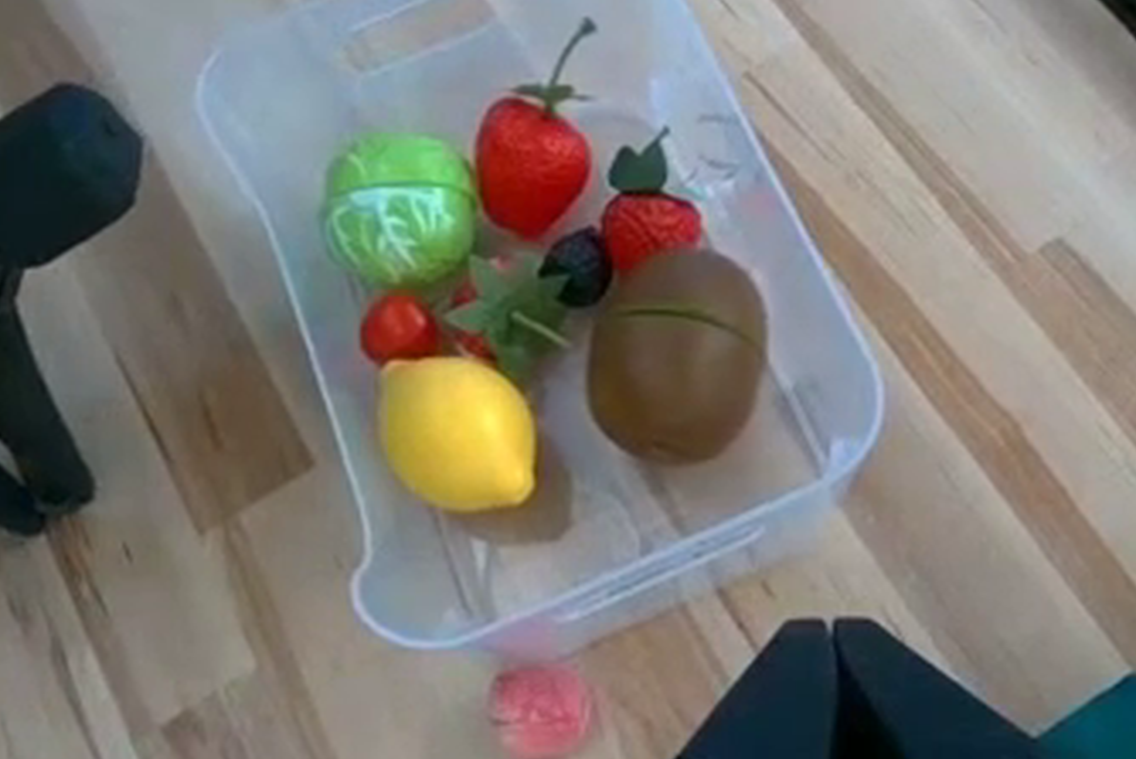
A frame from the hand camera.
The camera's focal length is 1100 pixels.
Q1. Scanning the image like a line of English text, which would you come to first, the green ball or the kiwi?
A1. the green ball

Q2. Drawing a vertical line through the kiwi, how many of the lemon and the kiwi lie strictly to its left in the picture: none or one?
A2. one

Q3. If the image were displayed upside down on a monitor, which of the lemon or the green ball would a viewer see further up the screen?
A3. the lemon

